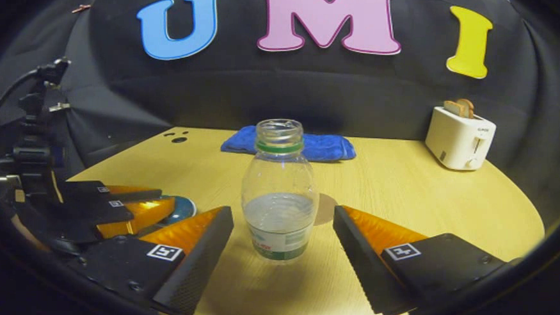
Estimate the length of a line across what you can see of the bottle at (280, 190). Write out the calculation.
Physical span ≈ 6.3 cm
Opposite edges: (241, 190), (316, 190)
Span in the image = 316 − 241 = 75 px
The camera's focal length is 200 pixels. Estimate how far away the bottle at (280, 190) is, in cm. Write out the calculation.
Depth = focal length × physical span ÷ span in the image = 200 × 6.3 ÷ 75 = 16.8 cm
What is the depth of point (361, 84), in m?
0.561
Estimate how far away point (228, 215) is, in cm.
14.3
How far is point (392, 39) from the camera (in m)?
0.463
